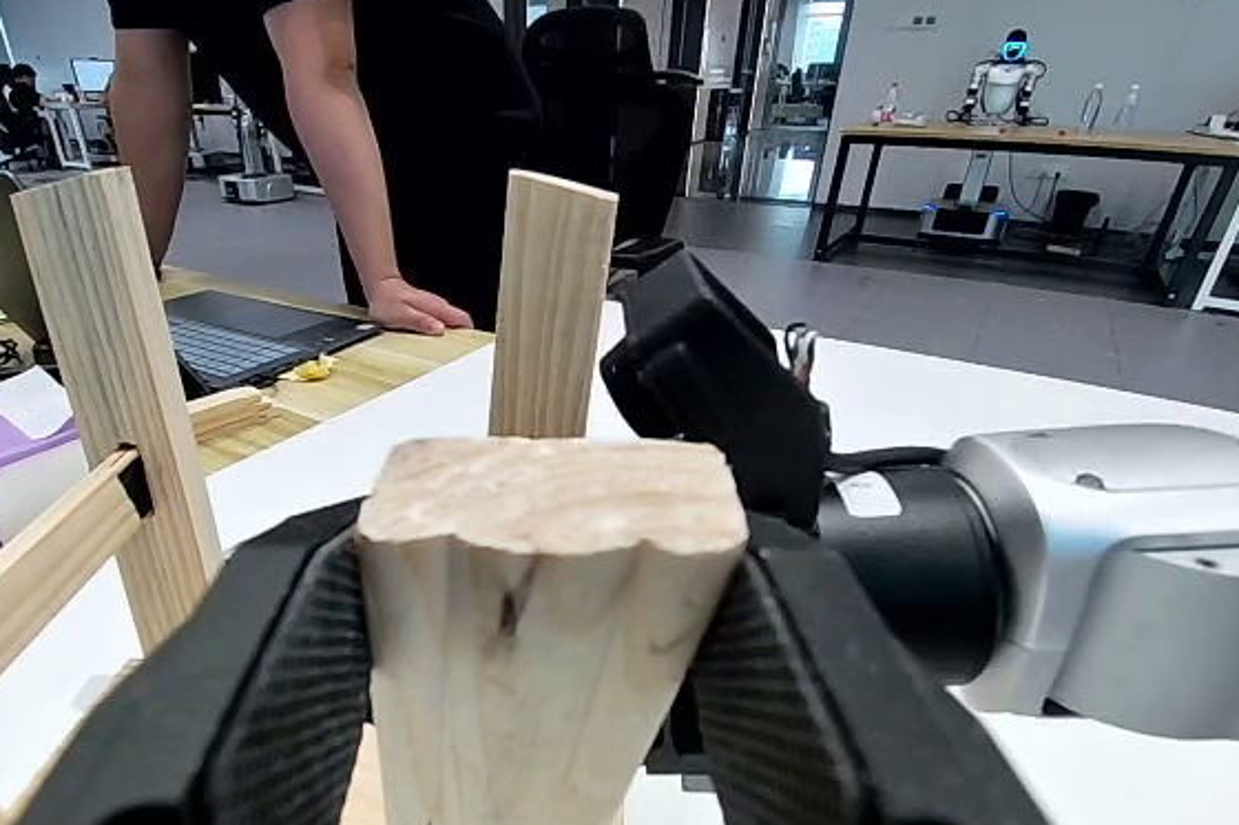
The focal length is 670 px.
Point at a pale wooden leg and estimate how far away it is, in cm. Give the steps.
Position in the image: (556, 220)
Edges: (498, 302), (600, 311)
Size in pixels = √((600 - 498)² + (311 - 302)²) = 102 px
Physical size ≈ 1.9 cm
Depth = focal length · physical size / size in pixels = 670 · 1.9 / 102 = 12.5 cm
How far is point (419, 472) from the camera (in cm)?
8.6
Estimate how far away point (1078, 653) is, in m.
0.137
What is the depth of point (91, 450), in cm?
19.3
